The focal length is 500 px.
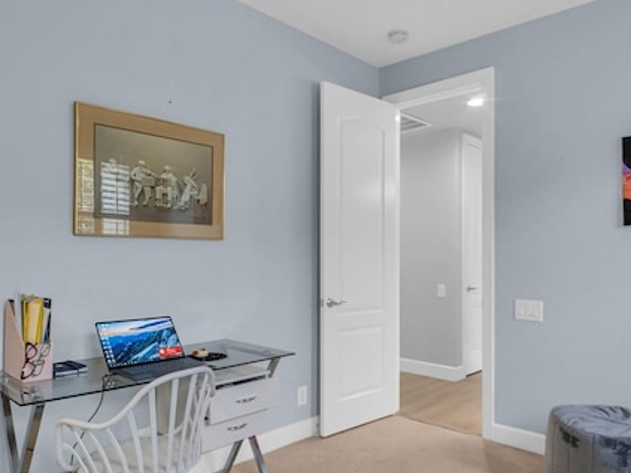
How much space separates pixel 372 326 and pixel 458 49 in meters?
2.05

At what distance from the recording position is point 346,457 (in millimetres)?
3006

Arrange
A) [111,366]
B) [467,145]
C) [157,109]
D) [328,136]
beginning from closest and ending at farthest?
[111,366] → [157,109] → [328,136] → [467,145]

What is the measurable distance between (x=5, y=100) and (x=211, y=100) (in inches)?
39.3

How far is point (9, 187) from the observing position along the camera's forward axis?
2.30m

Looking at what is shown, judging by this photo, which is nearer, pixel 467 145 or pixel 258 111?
pixel 258 111

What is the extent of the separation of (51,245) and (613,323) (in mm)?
2915

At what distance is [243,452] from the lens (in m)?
3.06

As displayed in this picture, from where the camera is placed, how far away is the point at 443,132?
16.9 ft

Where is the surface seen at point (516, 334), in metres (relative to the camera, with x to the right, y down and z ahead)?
(1.30, 0.64, 3.09)

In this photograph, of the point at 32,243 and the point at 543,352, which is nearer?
the point at 32,243

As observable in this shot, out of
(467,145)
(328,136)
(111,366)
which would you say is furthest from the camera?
(467,145)

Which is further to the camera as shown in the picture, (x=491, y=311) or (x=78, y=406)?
(x=491, y=311)

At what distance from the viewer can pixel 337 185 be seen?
343 centimetres

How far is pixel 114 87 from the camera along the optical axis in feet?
8.56

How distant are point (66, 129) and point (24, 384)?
113 centimetres

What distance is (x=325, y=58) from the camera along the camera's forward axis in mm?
3607

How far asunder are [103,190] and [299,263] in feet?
4.24

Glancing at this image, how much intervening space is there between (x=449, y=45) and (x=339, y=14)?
868mm

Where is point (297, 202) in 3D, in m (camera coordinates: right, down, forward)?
(-0.11, -0.22, 3.39)

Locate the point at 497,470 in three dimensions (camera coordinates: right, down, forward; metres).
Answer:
(1.04, 1.34, 2.72)

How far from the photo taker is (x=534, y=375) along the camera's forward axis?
3.00m

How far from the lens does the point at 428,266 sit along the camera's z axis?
5204mm
